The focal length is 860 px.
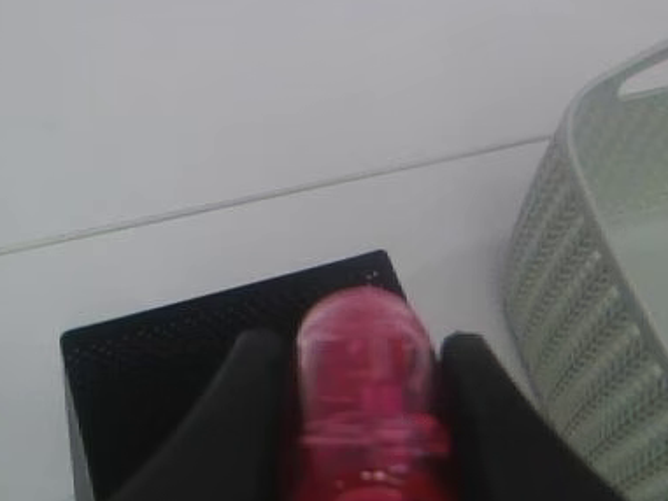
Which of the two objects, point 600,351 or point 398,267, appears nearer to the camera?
point 600,351

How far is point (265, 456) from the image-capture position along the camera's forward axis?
3.71 inches

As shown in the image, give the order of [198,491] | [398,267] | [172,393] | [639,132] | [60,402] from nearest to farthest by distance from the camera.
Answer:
1. [198,491]
2. [172,393]
3. [60,402]
4. [639,132]
5. [398,267]

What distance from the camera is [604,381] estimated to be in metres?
0.245

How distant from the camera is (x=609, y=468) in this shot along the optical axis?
0.257 meters

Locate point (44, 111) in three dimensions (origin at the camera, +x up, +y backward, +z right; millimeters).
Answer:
(52, -322, -108)

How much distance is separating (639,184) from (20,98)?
23.6 centimetres

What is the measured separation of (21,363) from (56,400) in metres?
0.016

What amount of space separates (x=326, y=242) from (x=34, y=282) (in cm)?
10.1

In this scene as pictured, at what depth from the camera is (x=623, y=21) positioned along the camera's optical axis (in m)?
0.416

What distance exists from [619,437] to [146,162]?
7.34 inches

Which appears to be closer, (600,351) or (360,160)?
(600,351)

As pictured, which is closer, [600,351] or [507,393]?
[507,393]

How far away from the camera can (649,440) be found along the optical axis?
231 millimetres

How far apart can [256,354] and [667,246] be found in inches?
10.86

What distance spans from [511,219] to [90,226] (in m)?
0.160

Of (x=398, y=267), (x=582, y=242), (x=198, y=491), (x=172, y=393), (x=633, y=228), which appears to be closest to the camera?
(x=198, y=491)

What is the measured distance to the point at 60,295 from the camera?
288mm

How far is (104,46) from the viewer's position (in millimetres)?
342

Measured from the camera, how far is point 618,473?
0.830ft

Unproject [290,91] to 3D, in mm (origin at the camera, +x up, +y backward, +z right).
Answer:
(65, -350, -18)

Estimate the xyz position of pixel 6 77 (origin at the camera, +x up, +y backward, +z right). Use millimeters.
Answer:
(65, -325, -124)

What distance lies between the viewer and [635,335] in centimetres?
22.4
